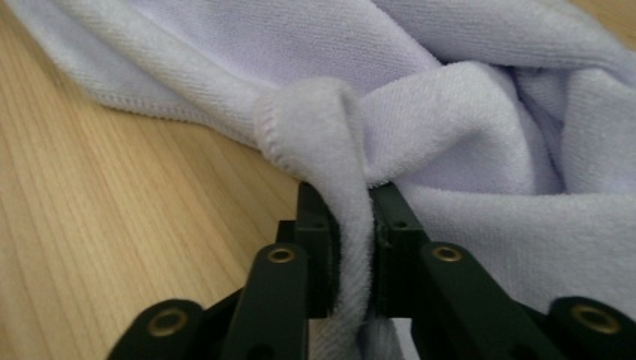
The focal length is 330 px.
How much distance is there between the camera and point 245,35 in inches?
5.08

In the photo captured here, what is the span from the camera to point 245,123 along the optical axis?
9.9cm

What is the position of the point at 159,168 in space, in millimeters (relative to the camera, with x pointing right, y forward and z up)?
(-57, 118, 4)

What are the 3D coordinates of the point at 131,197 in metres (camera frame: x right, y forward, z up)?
(-0.064, 0.112, -0.006)

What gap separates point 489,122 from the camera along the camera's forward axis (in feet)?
0.315

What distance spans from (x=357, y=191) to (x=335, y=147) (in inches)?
0.51

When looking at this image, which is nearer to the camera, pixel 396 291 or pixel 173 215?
pixel 396 291

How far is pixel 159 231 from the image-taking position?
109mm

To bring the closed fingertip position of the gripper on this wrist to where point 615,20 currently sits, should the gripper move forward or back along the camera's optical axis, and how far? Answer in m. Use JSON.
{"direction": "forward", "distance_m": 0.074}

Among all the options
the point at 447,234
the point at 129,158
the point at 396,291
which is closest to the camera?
the point at 396,291

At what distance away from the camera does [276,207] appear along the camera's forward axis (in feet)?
0.389

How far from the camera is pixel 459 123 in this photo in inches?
3.69

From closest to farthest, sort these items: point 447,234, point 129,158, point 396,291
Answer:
point 396,291 → point 447,234 → point 129,158

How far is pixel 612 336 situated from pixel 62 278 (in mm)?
135

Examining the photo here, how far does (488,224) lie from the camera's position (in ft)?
0.304

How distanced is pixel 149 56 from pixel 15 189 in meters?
0.065

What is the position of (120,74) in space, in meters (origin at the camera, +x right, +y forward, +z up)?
(-0.066, 0.108, 0.035)

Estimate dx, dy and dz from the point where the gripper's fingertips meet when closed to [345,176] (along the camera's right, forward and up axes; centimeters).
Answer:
(-0.1, -2.7, 0.7)

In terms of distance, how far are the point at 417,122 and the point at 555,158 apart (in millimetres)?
72

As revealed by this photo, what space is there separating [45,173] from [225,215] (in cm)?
6.3

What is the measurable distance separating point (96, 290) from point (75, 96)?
0.230 ft

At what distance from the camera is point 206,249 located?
10.9 centimetres

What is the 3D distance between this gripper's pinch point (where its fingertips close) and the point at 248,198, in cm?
3.4

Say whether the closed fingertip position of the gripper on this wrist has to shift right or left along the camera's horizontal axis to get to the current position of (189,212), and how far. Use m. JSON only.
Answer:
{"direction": "left", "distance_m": 0.053}

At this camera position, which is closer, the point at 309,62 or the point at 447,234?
the point at 447,234

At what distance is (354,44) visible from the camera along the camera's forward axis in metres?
0.120

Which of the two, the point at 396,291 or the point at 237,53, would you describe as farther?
the point at 237,53
